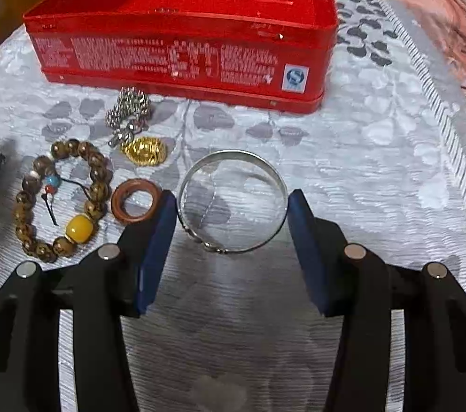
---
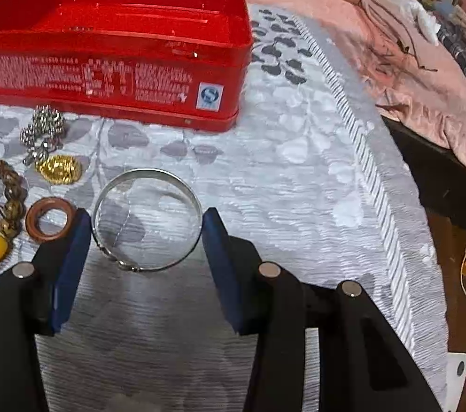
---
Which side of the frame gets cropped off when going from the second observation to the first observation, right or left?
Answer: Right
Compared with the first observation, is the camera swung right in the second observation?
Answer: Yes
